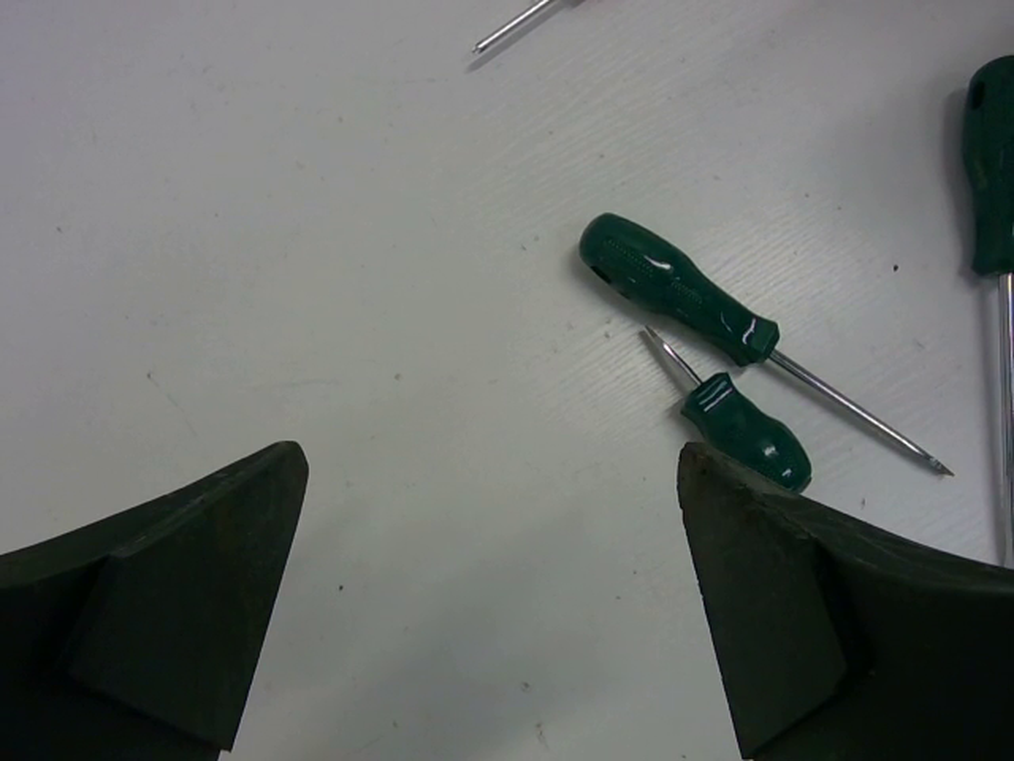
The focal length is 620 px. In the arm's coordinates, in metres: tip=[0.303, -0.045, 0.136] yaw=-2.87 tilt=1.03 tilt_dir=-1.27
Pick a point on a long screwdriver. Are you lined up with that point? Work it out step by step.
Long screwdriver: at (642, 265)
Going straight down, the gripper lands at: (517, 468)
Gap right in the picture ≈ 0.056 m
Gap up in the picture ≈ 0.085 m
Picture right, in the arm's axes = (cos(yaw), sin(yaw)) = (cos(-2.87), sin(-2.87)) = (-0.963, -0.268)
Picture up, in the arm's axes = (-sin(yaw), cos(yaw)) = (0.268, -0.963)
Move = gap right × picture right + gap up × picture up = 0.056 × (-0.963, -0.268) + 0.085 × (0.268, -0.963) = (-0.031, -0.097) m
New position = tip + move = (0.303, -0.045) + (-0.031, -0.097) = (0.272, -0.142) m
Length of the move = √((-0.031)² + (-0.097)²) = 0.102 m
Lined up (within 0.02 m)? 0.102 ≥ 0.02, so no
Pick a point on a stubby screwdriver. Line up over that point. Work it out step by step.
Stubby screwdriver: at (726, 419)
Going straight down, the gripper lands at: (517, 468)
Gap right in the picture ≈ 0.090 m
Gap up in the picture ≈ 0.020 m
Picture right, in the arm's axes = (cos(yaw), sin(yaw)) = (cos(-2.87), sin(-2.87)) = (-0.963, -0.268)
Picture up, in the arm's axes = (-sin(yaw), cos(yaw)) = (0.268, -0.963)
Move = gap right × picture right + gap up × picture up = 0.090 × (-0.963, -0.268) + 0.020 × (0.268, -0.963) = (-0.081, -0.043) m
New position = tip + move = (0.303, -0.045) + (-0.081, -0.043) = (0.222, -0.088) m
Length of the move = √((-0.081)² + (-0.043)²) = 0.092 m
Lined up to begin with (within 0.02 m)? 0.092 ≥ 0.02, so no
